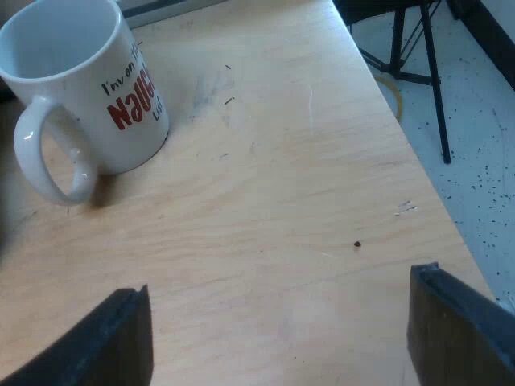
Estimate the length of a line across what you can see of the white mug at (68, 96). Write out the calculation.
True span ≈ 8.7 cm
Endpoints: (18, 120), (144, 62)
Span in pixels = sqrt((144 - 18)^2 + (120 - 62)^2) = 139 px
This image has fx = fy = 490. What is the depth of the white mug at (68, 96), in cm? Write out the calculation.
Distance = focal length * true span / span in pixels = 490 * 8.7 / 139 = 30.7 cm
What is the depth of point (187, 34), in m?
0.431
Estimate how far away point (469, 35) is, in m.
1.481
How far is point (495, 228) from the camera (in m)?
1.142
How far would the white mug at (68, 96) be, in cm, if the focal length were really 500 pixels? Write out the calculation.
Distance = focal length * true span / span in pixels = 500 * 8.7 / 139 = 31.3 cm
